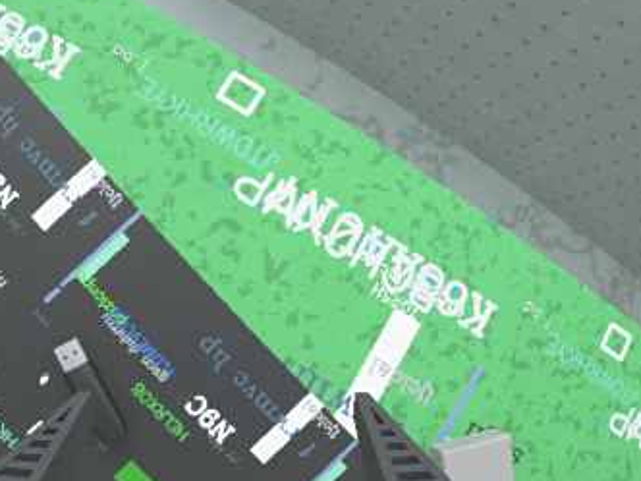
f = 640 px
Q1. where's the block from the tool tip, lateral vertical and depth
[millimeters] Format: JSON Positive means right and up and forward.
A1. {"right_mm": 120, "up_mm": -95, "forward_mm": 88}

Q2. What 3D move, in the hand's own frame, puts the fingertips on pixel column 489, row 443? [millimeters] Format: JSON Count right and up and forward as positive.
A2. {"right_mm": 123, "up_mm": -80, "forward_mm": 94}

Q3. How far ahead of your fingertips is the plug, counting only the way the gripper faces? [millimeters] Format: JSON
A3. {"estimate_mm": 95}

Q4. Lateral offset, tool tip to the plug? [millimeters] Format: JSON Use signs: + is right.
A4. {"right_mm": -65}

